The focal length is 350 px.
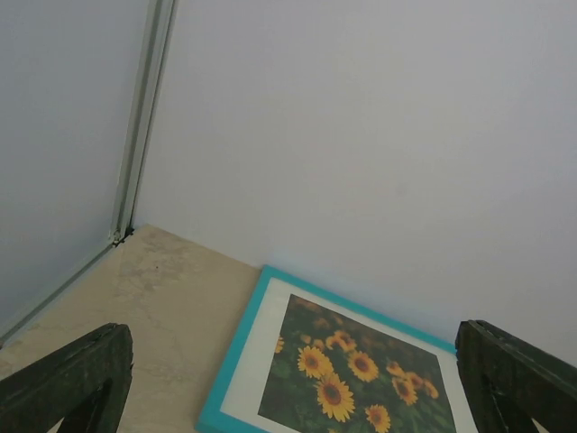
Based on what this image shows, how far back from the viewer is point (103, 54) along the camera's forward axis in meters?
0.436

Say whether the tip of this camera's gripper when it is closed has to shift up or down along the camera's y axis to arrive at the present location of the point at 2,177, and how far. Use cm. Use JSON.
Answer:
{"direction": "up", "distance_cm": 7.5}

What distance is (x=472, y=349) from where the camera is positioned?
0.285 feet

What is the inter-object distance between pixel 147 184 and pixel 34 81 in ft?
1.052

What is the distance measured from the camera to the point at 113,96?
0.494 metres

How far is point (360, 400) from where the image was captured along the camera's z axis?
1.684 feet

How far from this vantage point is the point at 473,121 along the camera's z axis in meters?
0.535

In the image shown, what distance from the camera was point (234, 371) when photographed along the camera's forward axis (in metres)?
0.478

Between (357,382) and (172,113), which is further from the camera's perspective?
(172,113)

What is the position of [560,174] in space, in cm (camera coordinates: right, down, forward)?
(42.7, -6.8, 54.9)

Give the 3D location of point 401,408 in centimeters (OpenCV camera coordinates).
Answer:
(17.0, 28.9, 53.0)

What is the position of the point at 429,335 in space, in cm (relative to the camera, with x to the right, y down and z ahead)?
(28.5, 23.9, 71.3)

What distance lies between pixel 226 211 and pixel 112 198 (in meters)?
0.203

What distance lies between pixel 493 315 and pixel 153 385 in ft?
2.034

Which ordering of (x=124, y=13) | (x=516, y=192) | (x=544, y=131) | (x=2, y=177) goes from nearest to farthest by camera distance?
(x=2, y=177) → (x=124, y=13) → (x=544, y=131) → (x=516, y=192)

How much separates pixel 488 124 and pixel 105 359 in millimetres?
595

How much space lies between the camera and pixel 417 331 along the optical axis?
706 mm

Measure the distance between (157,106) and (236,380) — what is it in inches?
17.70

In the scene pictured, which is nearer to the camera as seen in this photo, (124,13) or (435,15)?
(124,13)

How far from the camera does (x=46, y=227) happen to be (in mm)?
465

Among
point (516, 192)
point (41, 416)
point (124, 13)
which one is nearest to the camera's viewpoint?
point (41, 416)

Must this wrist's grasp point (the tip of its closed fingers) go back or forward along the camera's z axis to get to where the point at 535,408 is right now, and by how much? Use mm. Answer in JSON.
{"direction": "back", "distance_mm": 30}

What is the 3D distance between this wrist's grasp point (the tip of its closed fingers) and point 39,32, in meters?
0.397

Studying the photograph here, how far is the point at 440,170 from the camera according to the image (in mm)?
575

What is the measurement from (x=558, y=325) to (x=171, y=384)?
705mm

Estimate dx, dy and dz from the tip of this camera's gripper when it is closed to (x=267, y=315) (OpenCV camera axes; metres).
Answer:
(-0.039, 0.129, 0.495)

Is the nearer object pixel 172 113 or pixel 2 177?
pixel 2 177
